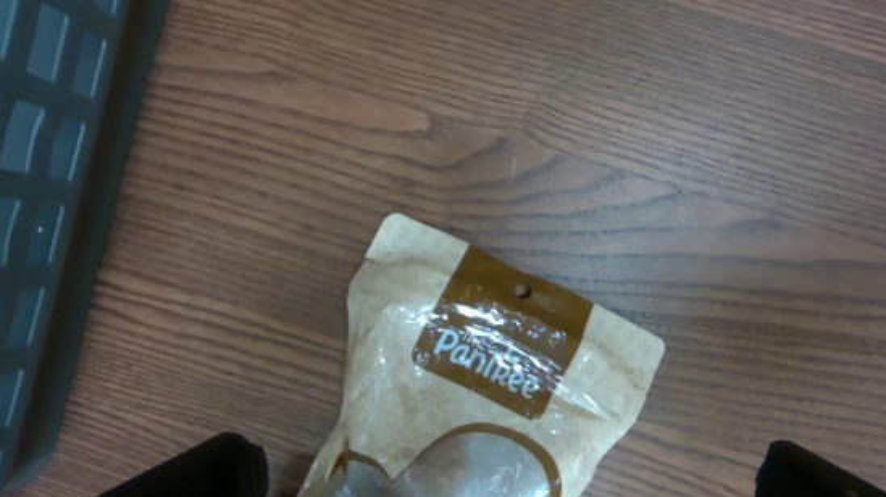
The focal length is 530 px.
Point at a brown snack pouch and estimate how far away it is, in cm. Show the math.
Pixel: (501, 371)
Edge pixels: (346, 395), (581, 490)
Size in pixels = √((581 − 346)² + (490 − 395)²) = 253 px
Physical size ≈ 12.6 cm
Distance = focal length × physical size ÷ size in pixels = 530 × 12.6 ÷ 253 = 26.4 cm
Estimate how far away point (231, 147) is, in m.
0.27
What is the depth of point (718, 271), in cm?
26.7
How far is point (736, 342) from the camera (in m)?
0.27
